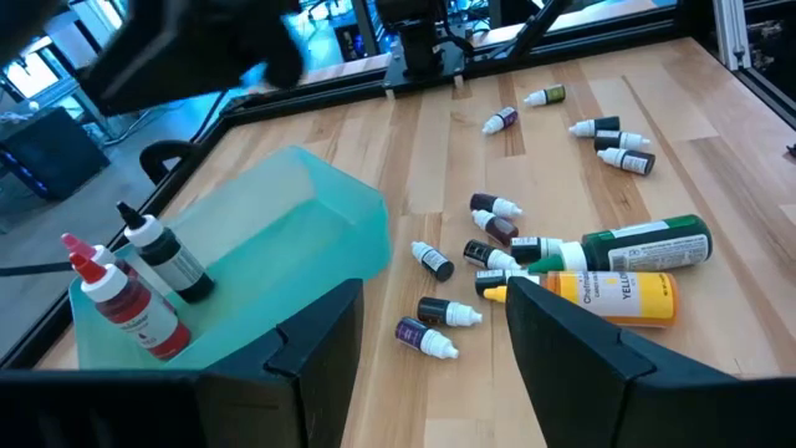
Would nudging the red bottle located at (128, 304) rightward in the camera's view give it more room from the larger green bottle located at (662, 244)?
Answer: no
Seen from behind a backlit sign showing this photo, does the red bottle located at (128, 304) appear to the right or left of the larger green bottle located at (662, 244)?
Answer: right
